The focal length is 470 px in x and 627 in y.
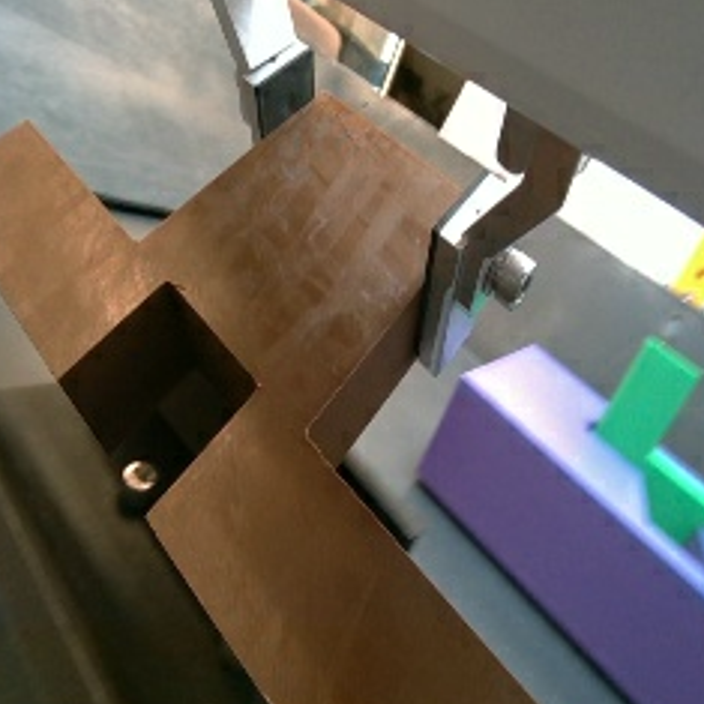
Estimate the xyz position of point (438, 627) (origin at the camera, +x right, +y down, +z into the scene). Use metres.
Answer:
(0.014, 0.033, 0.075)

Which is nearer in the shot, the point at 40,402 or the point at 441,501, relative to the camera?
the point at 40,402

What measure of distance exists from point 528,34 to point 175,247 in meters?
0.08

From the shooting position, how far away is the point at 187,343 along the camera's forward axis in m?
0.12

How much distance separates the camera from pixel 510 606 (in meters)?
0.22

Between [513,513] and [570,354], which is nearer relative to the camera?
[513,513]

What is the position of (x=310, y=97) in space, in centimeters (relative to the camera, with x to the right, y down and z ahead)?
(-1.3, -5.9, 14.3)

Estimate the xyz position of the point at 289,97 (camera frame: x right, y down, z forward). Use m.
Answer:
(-0.018, -0.056, 0.136)

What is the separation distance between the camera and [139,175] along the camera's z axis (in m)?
0.33

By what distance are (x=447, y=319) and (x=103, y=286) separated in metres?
0.08

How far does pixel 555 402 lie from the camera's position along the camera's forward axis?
1.021 ft

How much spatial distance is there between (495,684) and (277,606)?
0.116 ft

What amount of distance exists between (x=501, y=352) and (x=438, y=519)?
0.31 metres

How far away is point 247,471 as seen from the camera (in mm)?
86

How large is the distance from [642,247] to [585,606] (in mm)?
439

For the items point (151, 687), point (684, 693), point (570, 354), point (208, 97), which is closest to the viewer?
point (151, 687)

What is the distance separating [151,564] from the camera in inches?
5.12

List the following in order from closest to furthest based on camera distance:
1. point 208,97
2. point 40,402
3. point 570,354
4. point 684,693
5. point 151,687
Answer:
point 151,687
point 40,402
point 684,693
point 208,97
point 570,354

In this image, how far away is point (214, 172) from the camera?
0.39 meters

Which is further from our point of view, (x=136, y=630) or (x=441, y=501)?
(x=441, y=501)

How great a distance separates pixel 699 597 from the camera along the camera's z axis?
0.20m

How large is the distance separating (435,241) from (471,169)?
0.49 metres

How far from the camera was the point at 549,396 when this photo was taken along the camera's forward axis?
12.39 inches
